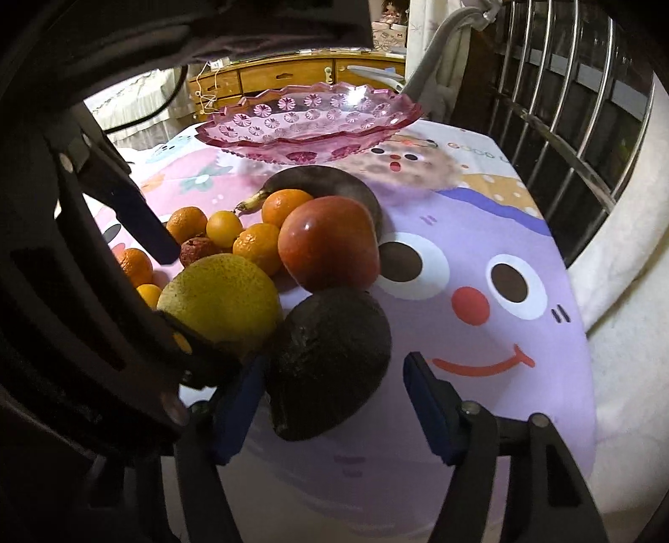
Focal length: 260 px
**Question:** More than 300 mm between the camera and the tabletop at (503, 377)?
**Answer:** no

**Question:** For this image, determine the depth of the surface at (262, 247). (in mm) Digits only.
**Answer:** 167

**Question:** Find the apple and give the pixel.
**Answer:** (330, 243)

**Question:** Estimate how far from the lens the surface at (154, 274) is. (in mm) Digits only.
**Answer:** 200

